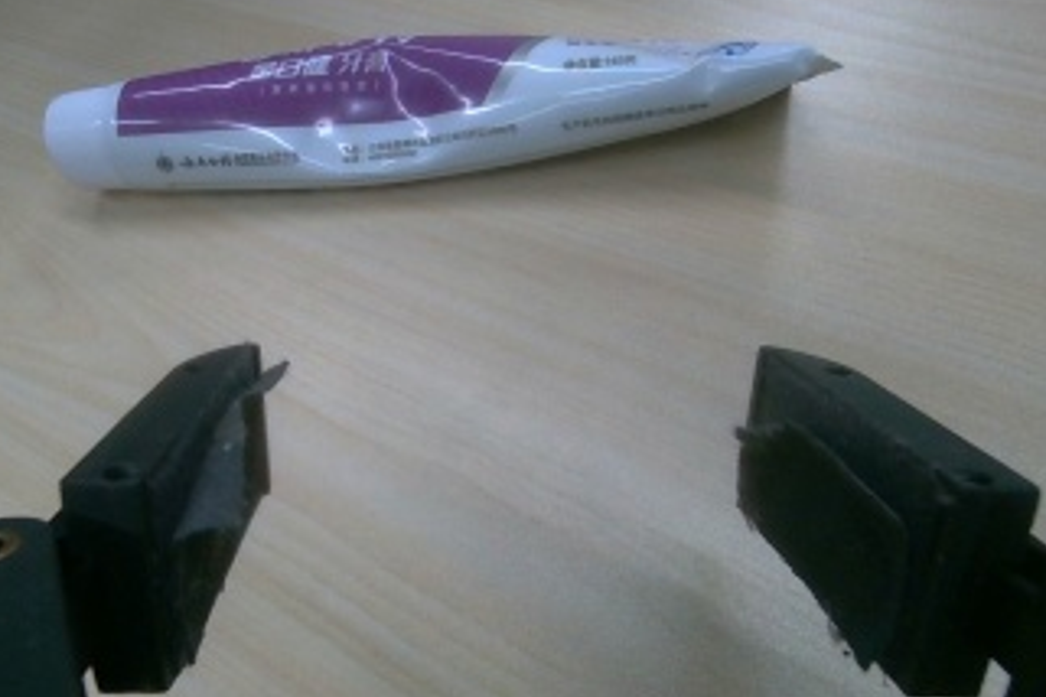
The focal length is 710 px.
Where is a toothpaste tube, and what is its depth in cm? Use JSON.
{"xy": [415, 102], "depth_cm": 17.8}
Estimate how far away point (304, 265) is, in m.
0.19
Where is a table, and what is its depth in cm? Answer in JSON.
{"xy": [500, 486], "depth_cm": 14.6}
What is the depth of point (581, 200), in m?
0.18
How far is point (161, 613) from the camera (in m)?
0.07
